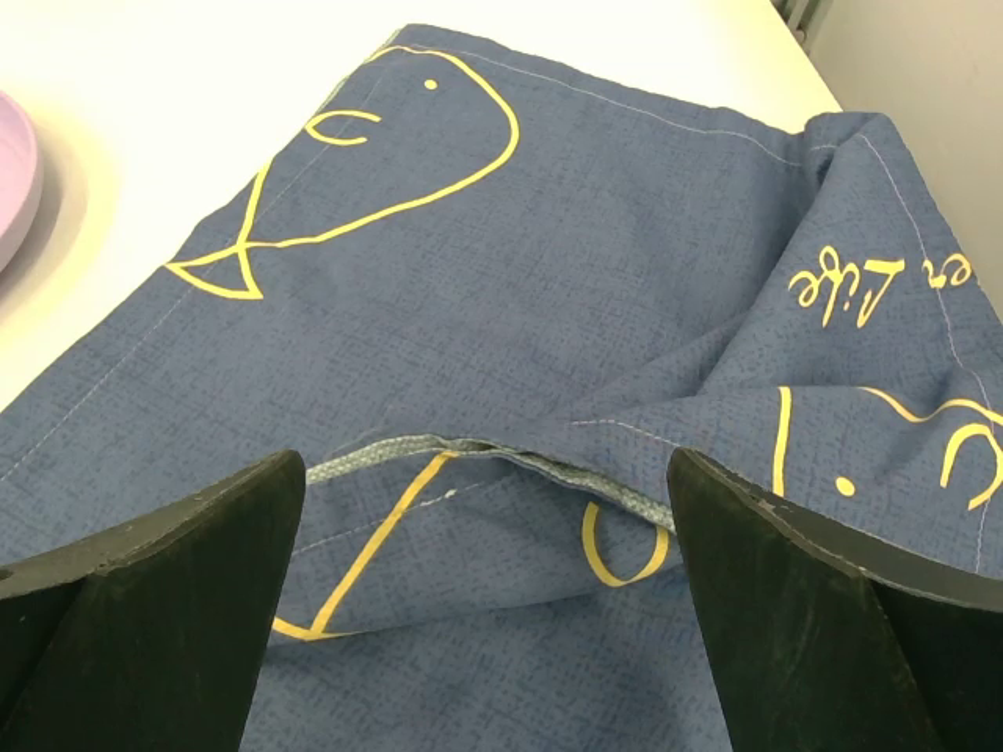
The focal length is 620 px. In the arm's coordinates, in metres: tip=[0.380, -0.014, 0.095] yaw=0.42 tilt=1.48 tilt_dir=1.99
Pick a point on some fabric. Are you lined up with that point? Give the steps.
Fabric: at (517, 274)
Going straight down, the gripper lands at: (483, 561)
Gap right in the image ≈ 0.014 m
Gap up in the image ≈ 0.134 m
Image right, in the arm's axes = (cos(yaw), sin(yaw)) = (cos(0.42), sin(0.42)) = (0.913, 0.408)
Image up, in the arm's axes = (-sin(yaw), cos(yaw)) = (-0.408, 0.913)
Move = gap right × image right + gap up × image up = 0.014 × (0.913, 0.408) + 0.134 × (-0.408, 0.913) = (-0.042, 0.128) m
Goal = tip + move = (0.380, -0.014) + (-0.042, 0.128) = (0.338, 0.114) m
Length of the move = √((-0.042)² + 0.128²) = 0.135 m
Lined up (within 0.02 m)? 0.135 ≥ 0.02, so no
